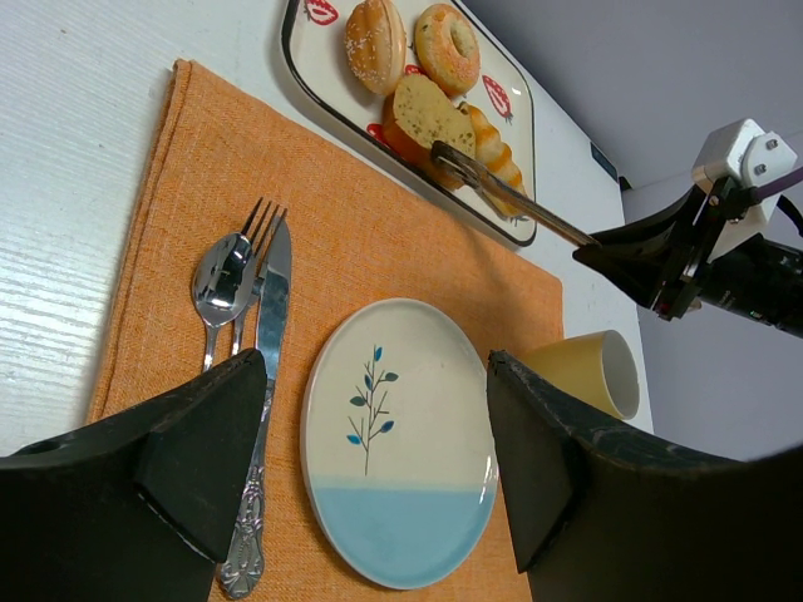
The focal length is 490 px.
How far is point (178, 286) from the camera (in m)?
0.272
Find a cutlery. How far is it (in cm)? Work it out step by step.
Location: (223, 276)
Opposite edges: (195, 275), (251, 289)
Size in the image = √((251 − 195)² + (289 − 275)²) = 58 px
True size ≈ 3.2 cm
Depth = focal length × true size / size in the image = 490 × 3.2 / 58 = 27.0 cm
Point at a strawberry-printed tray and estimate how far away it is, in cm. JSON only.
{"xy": [314, 30], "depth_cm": 40.9}
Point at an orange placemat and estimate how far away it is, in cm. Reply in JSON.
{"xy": [372, 243], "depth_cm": 39.1}
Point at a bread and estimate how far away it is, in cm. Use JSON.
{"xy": [419, 116], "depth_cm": 44.5}
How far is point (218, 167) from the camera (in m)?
0.302
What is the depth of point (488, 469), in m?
0.429
